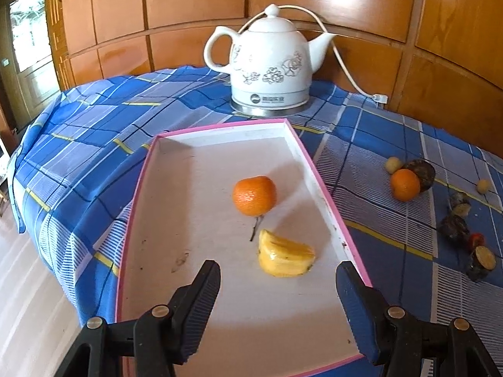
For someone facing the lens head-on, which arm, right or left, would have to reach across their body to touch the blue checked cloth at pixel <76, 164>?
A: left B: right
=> A
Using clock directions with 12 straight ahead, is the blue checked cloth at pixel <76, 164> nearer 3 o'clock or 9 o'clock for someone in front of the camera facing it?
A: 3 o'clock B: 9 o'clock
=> A
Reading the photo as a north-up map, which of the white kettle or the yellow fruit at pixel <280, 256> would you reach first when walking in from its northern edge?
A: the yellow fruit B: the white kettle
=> B
